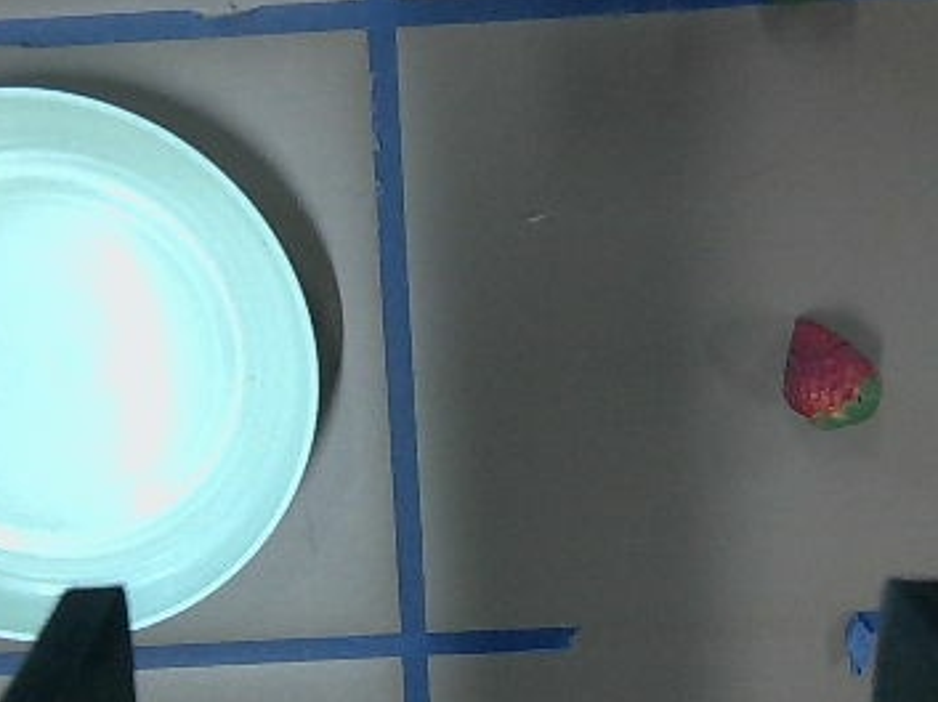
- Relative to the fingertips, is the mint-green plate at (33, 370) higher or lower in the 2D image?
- The mint-green plate at (33, 370) is higher in the 2D image.
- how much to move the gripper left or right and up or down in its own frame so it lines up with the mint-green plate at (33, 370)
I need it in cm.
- Aligning the claw with the mint-green plate at (33, 370) in the tool frame takes 15.5 cm left and 3.9 cm down.
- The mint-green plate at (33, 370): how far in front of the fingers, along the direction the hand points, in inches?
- Only counting the approach direction, the mint-green plate at (33, 370) is forward of the fingertip plane by 11.2 in.
